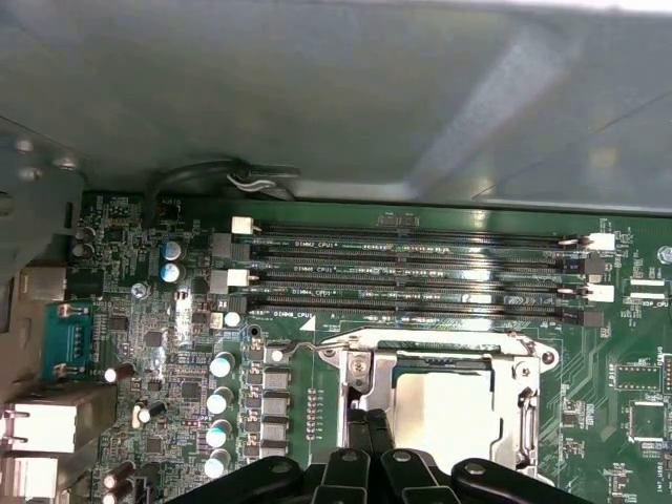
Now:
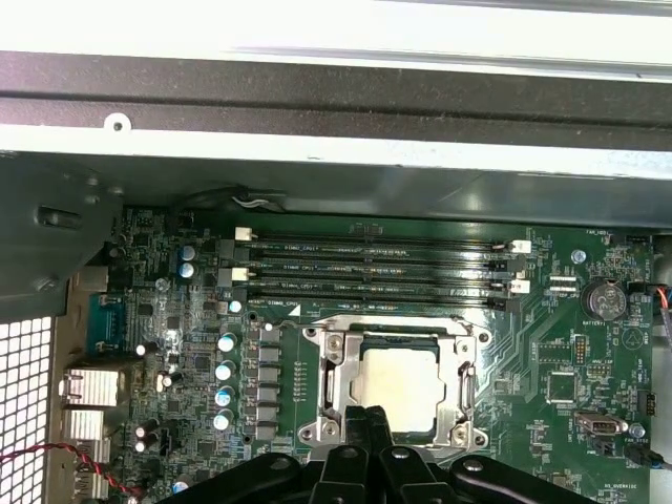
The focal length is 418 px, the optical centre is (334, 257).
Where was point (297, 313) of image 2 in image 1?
[311, 327]
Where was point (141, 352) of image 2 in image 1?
[111, 377]
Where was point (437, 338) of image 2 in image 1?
[490, 359]
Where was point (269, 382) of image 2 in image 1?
[275, 415]
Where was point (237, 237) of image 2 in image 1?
[235, 230]
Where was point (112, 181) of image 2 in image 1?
[60, 149]
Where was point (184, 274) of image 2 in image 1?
[167, 278]
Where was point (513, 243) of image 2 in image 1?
[590, 237]
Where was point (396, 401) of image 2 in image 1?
[439, 440]
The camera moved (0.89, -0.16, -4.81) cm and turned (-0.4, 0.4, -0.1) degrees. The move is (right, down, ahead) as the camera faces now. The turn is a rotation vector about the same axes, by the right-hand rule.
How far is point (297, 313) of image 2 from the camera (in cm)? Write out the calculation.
In image 1: (311, 327)
Lens distortion: small
With the camera's turn undone = (311, 327) rotated by (0.4, -0.4, 0.1) degrees = (308, 324)
Disparity in x = 308 − 297 = 11 px
Pixels from centre = 308 − 334 = -26 px
Depth = (focal length × move right − pixels from centre × move ahead) / disparity = (418 × 0.89 − (-26) × (-4.81)) / 11 = (372.02 − 125.06) / 11 = 246.96 / 11 = 22.5 cm
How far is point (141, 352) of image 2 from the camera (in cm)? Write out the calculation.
In image 1: (111, 377)
Lens distortion: small
With the camera's turn undone = (111, 377) rotated by (0.4, -0.4, 0.1) degrees = (107, 374)
Disparity in x = 107 − 141 = -34 px
Pixels from centre = 107 − 334 = -227 px
Depth = (focal length × move right − pixels from centre × move ahead) / disparity = (418 × 0.89 − (-227) × (-4.81)) / (-34) = (372.02 − 1091.87) / (-34) = -719.85 / (-34) = 21.2 cm
